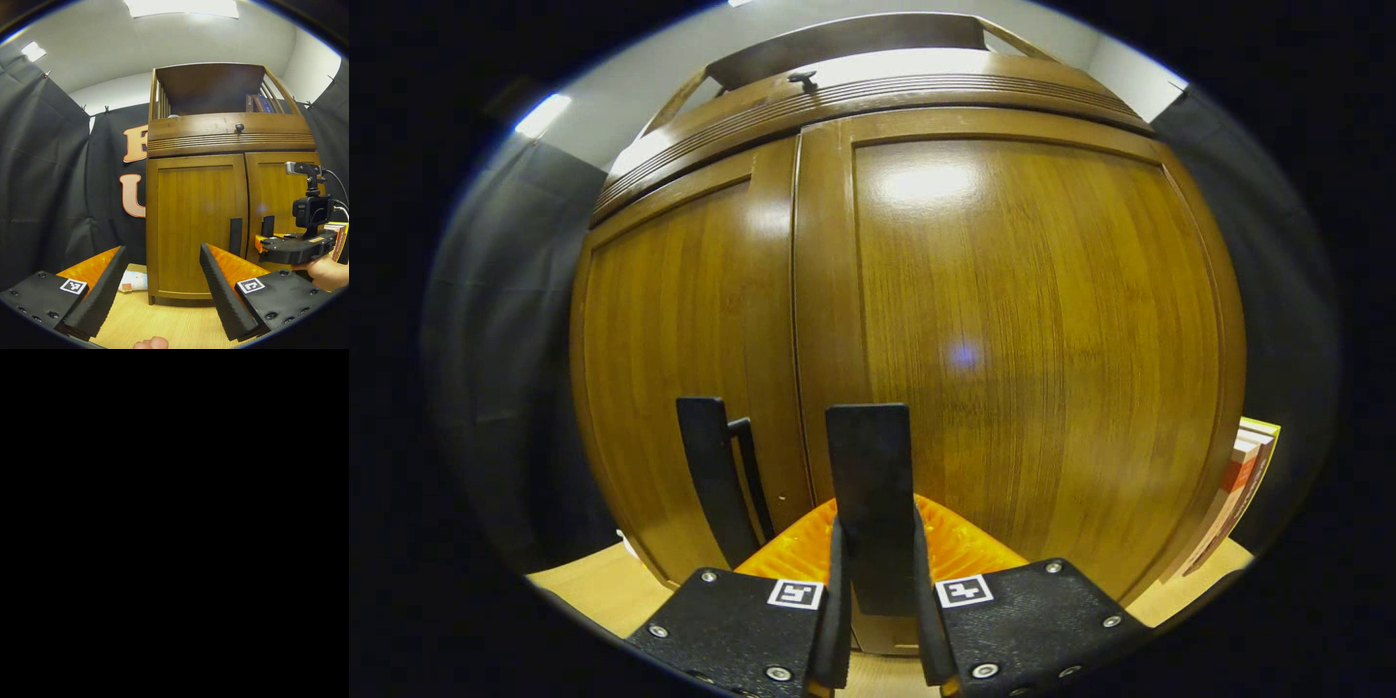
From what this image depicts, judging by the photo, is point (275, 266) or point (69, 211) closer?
point (275, 266)

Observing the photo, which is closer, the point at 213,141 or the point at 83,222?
the point at 213,141

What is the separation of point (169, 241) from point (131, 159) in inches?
30.38

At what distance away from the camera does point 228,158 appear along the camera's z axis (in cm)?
41.7

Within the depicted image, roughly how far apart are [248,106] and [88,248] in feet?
4.39

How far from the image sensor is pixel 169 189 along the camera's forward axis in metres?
0.43

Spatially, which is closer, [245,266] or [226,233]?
[245,266]

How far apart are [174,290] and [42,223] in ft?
2.55

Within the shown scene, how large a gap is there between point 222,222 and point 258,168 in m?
0.20

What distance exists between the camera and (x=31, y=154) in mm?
581

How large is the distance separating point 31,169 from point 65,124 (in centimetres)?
47.4

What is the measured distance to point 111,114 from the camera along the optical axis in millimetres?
1197

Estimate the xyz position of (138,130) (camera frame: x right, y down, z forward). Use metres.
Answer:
(-0.261, -0.378, 1.095)

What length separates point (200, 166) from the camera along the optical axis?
42.8cm

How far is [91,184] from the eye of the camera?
0.97m

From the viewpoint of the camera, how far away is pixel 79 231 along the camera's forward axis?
0.81 metres

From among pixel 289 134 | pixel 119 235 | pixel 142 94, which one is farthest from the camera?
pixel 142 94

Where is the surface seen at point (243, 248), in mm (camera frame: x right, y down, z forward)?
(196, 232, 357)

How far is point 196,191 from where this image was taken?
0.42m

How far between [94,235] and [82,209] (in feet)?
0.72

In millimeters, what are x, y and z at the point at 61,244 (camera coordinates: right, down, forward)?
(-671, 479, 664)

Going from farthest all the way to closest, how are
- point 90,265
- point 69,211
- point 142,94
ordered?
point 142,94 > point 69,211 > point 90,265

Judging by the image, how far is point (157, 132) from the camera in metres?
0.49
